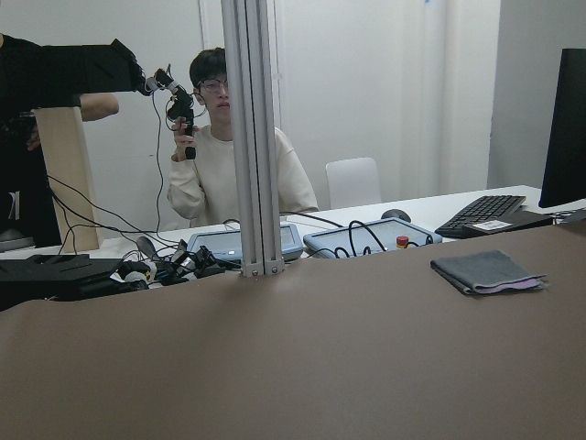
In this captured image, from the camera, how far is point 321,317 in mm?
559

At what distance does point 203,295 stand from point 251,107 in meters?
0.288

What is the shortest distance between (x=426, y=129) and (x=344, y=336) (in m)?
2.283

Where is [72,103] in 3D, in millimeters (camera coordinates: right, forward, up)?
(-585, 1126, 316)

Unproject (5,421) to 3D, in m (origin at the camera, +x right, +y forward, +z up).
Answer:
(-0.275, 0.403, -0.189)

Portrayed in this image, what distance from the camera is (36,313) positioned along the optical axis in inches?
23.72

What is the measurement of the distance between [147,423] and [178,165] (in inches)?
47.59

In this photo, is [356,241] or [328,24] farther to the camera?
[328,24]

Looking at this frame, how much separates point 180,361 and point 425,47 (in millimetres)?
2437

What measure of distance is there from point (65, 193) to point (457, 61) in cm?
206.6

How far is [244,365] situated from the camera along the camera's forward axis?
1.538ft

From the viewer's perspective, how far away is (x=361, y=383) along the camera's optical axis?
1.403 feet

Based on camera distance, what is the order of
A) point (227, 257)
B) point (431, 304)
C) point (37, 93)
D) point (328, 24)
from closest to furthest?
1. point (431, 304)
2. point (227, 257)
3. point (37, 93)
4. point (328, 24)

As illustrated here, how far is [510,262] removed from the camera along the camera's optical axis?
2.193 feet

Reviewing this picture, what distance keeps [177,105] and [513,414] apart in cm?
115.0

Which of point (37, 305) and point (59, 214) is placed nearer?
point (37, 305)

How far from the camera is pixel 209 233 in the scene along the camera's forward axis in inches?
47.07

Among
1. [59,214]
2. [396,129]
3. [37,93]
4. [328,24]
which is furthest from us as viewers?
[396,129]

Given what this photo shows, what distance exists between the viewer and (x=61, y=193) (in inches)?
45.40

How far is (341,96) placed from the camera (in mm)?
2614

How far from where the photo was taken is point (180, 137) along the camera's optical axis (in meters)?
1.333

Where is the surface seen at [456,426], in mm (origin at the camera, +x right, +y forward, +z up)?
(141, 367, -176)

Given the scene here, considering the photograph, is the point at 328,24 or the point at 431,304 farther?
the point at 328,24
